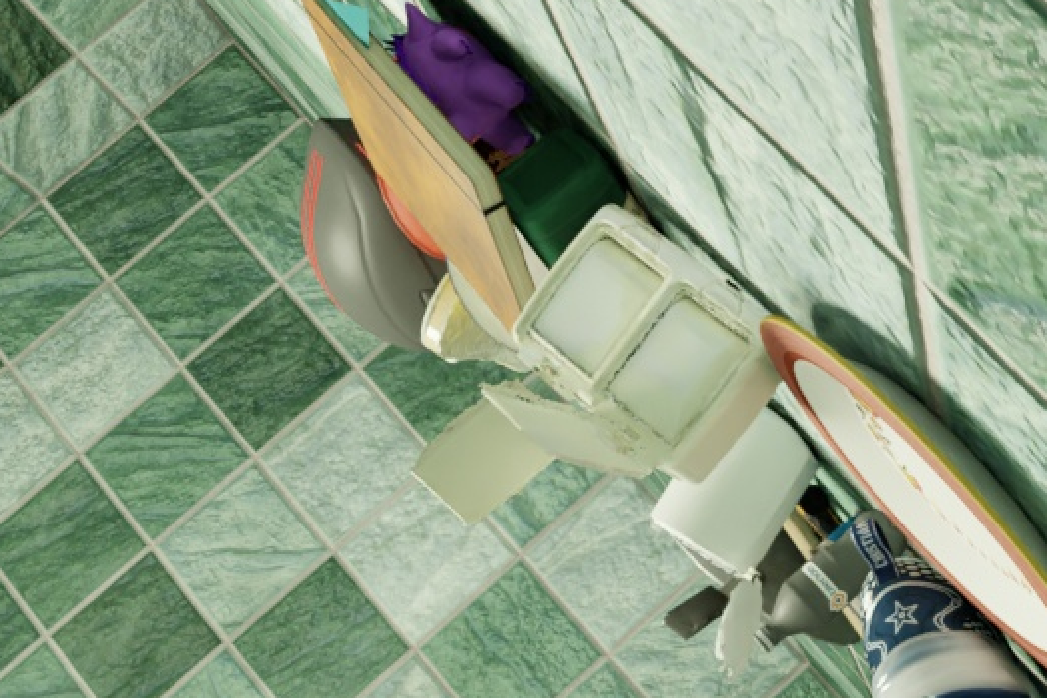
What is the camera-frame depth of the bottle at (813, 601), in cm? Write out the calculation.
Edge pixels: (768, 646), (905, 538)
Actual size across the line of sight ≈ 10.5 cm
Size in pixels = √((905 − 768)² + (646 − 538)²) = 174 px
Focal length ≈ 1830 px
Distance = focal length × actual size ÷ size in pixels = 1830 × 10.5 ÷ 174 = 110.4 cm
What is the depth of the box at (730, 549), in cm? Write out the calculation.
Edge pixels: (794, 428), (717, 659)
Actual size across the line of sight ≈ 15.4 cm
Size in pixels = √((794 − 717)² + (659 − 428)²) = 243 px
Distance = focal length × actual size ÷ size in pixels = 1830 × 15.4 ÷ 243 = 116.0 cm
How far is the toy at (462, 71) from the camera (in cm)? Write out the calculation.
Edge pixels: (403, 32), (533, 142)
Actual size across the line of sight ≈ 9.8 cm
Size in pixels = √((533 − 403)² + (142 − 32)²) = 170 px
Distance = focal length × actual size ÷ size in pixels = 1830 × 9.8 ÷ 170 = 105.5 cm
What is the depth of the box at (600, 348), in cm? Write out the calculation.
Edge pixels: (422, 339), (762, 341)
Actual size across the line of sight ≈ 17.2 cm
Size in pixels = √((762 − 422)² + (341 − 339)²) = 340 px
Distance = focal length × actual size ÷ size in pixels = 1830 × 17.2 ÷ 340 = 92.6 cm
